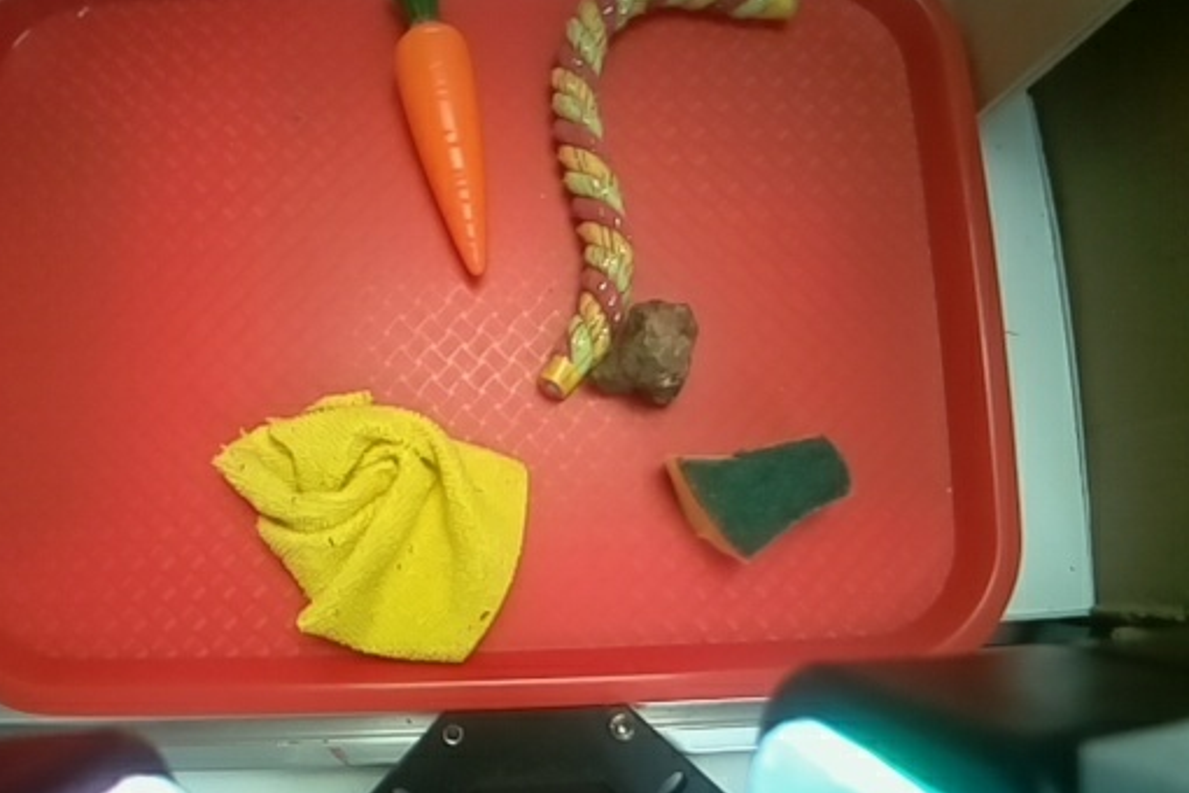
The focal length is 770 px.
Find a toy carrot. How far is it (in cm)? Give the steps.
Location: (439, 127)
Edge pixels: (407, 118), (478, 106)
Size in the image = √((478 − 407)² + (118 − 106)²) = 72 px
Actual size ≈ 2.7 cm
Depth = focal length × actual size ÷ size in the image = 770 × 2.7 ÷ 72 = 28.9 cm
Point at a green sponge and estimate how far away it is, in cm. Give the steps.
Location: (763, 497)
Edge pixels: (756, 449), (771, 543)
Size in the image = √((771 − 756)² + (543 − 449)²) = 95 px
Actual size ≈ 3.3 cm
Depth = focal length × actual size ÷ size in the image = 770 × 3.3 ÷ 95 = 26.7 cm
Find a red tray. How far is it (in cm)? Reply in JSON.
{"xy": [194, 290], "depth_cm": 29.4}
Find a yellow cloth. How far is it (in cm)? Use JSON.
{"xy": [383, 521], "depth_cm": 26.9}
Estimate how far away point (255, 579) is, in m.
0.287
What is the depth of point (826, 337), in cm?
30.1
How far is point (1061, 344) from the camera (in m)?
0.307
